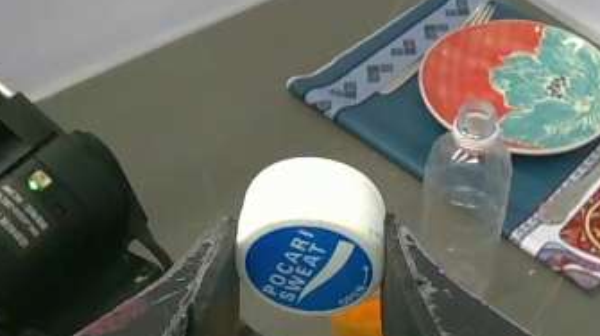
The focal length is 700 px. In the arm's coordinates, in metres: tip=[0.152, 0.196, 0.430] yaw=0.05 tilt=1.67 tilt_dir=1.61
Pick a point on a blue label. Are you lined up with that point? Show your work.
Blue label: at (308, 268)
Spot straight below the gripper: (313, 234)
Gap right in the picture: about 0.000 m
Gap up in the picture: about -0.014 m
Picture right, in the arm's axes = (cos(yaw), sin(yaw)) = (cos(0.05), sin(0.05)) = (0.999, 0.050)
Picture up, in the arm's axes = (-sin(yaw), cos(yaw)) = (-0.050, 0.999)
Move = gap right * picture right + gap up * picture up = 0.000 * (0.999, 0.050) + (-0.014) * (-0.050, 0.999) = (0.001, -0.014) m
Goal = tip + move = (0.152, 0.196) + (0.001, -0.014) = (0.153, 0.182) m
Distance to move = sqrt(0.001^2 + (-0.014)^2) = 0.014 m
Lined up (within 0.02 m)? 0.014 < 0.02, so yes
